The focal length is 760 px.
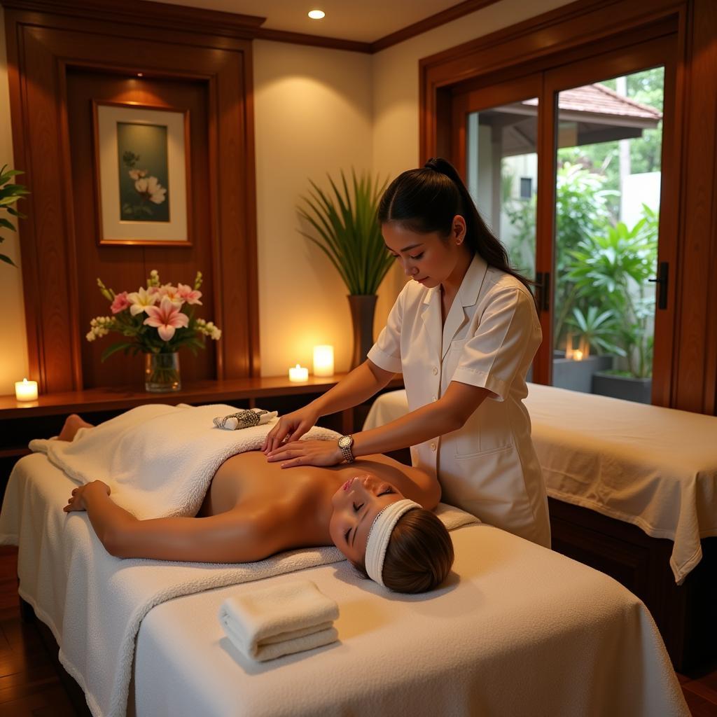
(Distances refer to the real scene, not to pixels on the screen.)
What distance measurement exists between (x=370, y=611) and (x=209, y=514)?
27.5 inches

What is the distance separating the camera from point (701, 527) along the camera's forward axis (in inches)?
85.2

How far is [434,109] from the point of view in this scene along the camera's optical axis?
13.0 feet

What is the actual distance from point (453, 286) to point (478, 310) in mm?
116

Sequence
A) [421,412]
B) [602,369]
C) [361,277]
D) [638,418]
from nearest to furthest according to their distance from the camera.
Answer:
[421,412] → [638,418] → [602,369] → [361,277]

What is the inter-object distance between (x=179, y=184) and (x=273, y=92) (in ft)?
2.37

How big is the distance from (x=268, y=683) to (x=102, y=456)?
1391 mm

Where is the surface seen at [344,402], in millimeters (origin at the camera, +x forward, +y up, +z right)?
(2125, -124, -38)

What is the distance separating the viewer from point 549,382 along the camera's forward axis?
3619 millimetres

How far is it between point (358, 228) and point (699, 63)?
1.83 m

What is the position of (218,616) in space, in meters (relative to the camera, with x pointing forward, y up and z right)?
(1.34, -0.46, -0.25)

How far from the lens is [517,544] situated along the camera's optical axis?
171 cm

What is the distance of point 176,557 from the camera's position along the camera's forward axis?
5.22 feet

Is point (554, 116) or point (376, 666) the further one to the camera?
point (554, 116)

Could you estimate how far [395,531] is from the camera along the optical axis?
57.0 inches

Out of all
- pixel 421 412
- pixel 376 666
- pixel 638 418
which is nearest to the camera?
pixel 376 666

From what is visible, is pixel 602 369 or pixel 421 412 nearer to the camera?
pixel 421 412

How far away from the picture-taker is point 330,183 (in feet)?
14.0

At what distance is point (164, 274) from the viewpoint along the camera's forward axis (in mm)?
3930

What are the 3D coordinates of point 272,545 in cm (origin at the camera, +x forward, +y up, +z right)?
(162, -40, -18)

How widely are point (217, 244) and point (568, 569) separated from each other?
2854mm

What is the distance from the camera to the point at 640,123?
3109mm
